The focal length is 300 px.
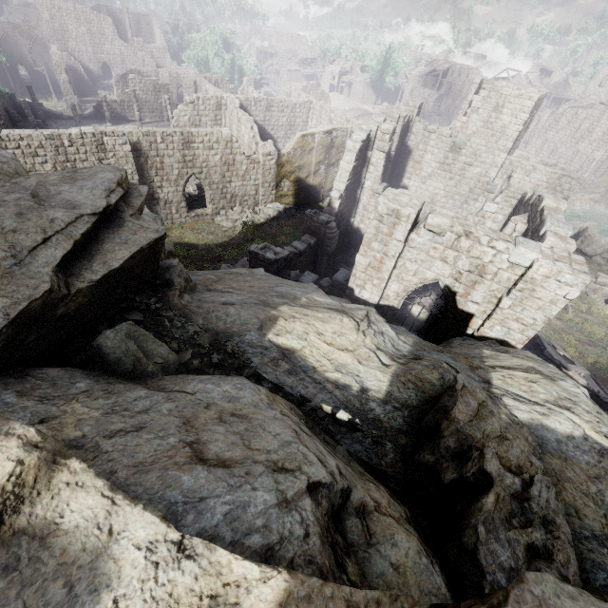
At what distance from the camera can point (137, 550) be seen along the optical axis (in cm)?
165

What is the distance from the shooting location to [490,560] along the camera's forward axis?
9.01 ft

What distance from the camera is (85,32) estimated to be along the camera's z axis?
55.3 metres

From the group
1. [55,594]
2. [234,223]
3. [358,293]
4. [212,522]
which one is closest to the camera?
[55,594]

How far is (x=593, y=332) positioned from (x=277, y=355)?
20.9 meters

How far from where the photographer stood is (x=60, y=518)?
169 centimetres

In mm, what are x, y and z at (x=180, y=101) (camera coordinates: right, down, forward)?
(-24332, -40115, 60125)

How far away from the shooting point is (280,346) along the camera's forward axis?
17.6 ft

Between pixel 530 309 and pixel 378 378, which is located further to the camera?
pixel 530 309

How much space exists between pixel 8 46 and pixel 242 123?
195 ft

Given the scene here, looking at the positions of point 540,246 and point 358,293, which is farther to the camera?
point 358,293

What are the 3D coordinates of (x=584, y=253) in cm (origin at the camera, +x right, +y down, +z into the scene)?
(2262, -410, 2450)

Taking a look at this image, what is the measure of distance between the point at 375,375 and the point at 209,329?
120 inches

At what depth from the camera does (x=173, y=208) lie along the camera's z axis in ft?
75.3

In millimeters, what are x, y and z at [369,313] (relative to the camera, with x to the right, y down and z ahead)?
(1440, 221, 6727)

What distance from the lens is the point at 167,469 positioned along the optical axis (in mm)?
2539

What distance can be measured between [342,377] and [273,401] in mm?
1587

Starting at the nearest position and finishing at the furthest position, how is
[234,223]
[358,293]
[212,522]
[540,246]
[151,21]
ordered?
[212,522] < [540,246] < [358,293] < [234,223] < [151,21]

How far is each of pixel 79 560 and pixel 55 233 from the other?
4423mm

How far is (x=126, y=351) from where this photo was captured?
12.3ft

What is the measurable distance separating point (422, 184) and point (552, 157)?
1401 inches

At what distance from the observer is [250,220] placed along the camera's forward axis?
24125 mm

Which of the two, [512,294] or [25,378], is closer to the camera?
[25,378]
